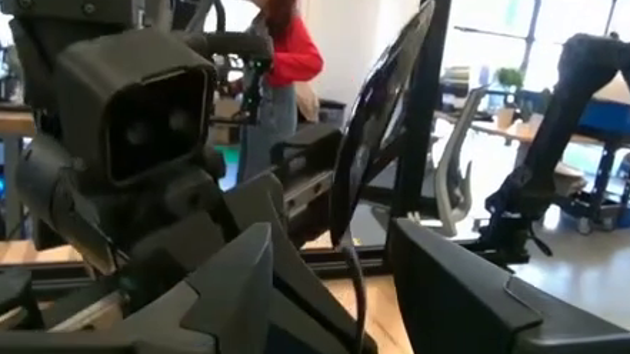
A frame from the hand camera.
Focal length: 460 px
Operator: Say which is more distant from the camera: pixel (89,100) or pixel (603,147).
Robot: pixel (603,147)
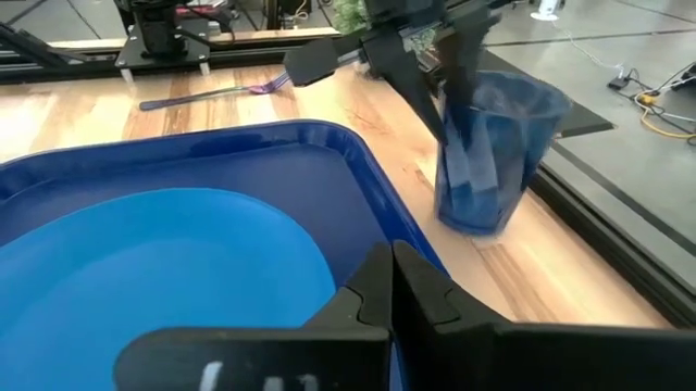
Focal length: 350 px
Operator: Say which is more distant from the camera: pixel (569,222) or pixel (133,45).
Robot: pixel (133,45)
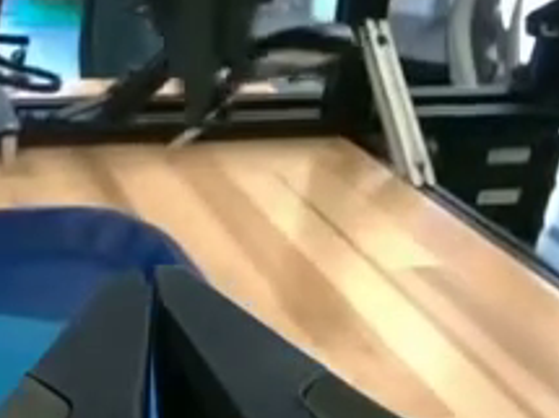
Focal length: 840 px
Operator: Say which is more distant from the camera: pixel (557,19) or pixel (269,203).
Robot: pixel (557,19)
